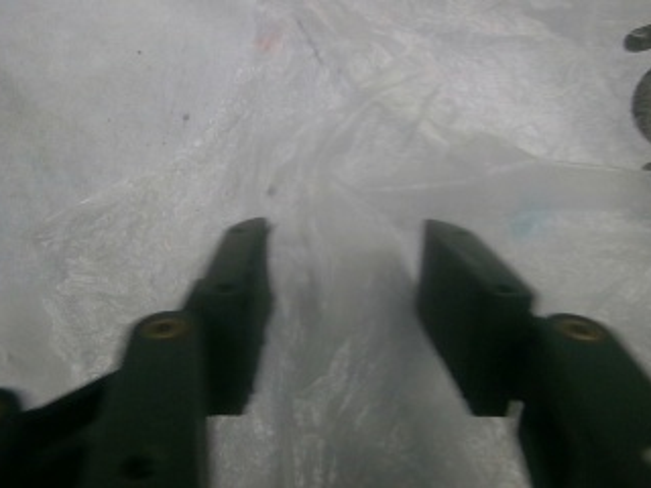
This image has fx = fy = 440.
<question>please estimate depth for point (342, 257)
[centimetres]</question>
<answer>11.3</answer>
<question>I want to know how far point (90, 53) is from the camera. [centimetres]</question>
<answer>13.5</answer>
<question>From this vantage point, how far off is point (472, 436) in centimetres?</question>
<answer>9.9</answer>
